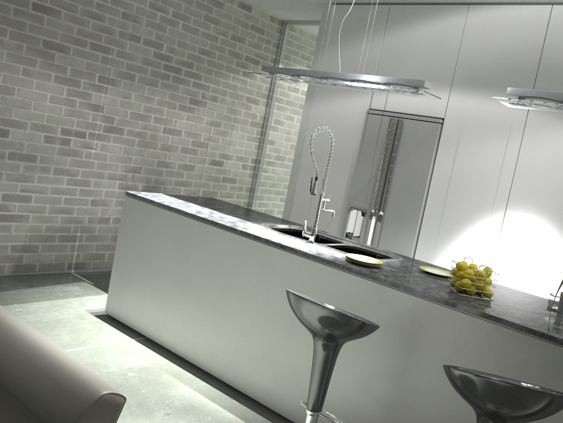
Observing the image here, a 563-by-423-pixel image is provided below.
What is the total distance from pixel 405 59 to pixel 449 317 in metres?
2.99

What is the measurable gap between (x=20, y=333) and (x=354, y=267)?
168cm

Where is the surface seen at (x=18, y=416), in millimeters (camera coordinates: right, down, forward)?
(-831, 647, 1888)

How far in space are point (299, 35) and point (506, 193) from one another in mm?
3311

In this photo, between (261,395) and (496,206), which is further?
(496,206)

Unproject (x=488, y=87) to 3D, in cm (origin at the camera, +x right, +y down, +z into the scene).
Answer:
(166, -100, 460)

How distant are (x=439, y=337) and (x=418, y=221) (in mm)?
2222

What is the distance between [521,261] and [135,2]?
4060 mm

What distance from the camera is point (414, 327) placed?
2.88 meters

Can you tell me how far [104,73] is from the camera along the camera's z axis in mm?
5329

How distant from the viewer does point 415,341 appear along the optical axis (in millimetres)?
2876

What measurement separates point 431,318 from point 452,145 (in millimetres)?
2329

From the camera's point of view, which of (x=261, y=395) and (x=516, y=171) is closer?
(x=261, y=395)

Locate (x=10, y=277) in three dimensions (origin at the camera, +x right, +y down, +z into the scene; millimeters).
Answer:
(-2308, 560, 5069)

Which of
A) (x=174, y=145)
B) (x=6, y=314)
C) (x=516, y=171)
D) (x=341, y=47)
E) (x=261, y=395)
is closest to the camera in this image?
(x=6, y=314)

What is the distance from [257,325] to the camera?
140 inches

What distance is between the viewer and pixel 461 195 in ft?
15.5

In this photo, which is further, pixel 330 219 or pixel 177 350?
pixel 330 219

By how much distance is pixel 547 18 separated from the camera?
433 centimetres

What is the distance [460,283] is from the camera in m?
2.96

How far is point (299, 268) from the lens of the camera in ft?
11.0

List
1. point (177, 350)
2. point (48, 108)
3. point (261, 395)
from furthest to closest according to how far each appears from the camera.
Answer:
point (48, 108) → point (177, 350) → point (261, 395)

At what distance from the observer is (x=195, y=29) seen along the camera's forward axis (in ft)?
19.6
